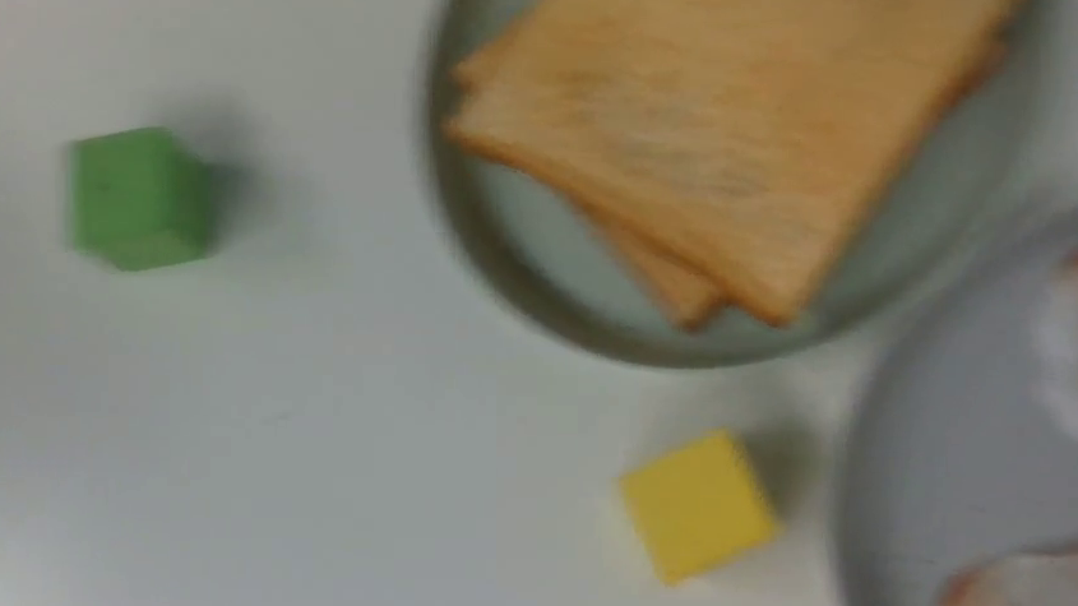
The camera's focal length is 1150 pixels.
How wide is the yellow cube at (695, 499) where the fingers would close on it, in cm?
about 3.5 cm
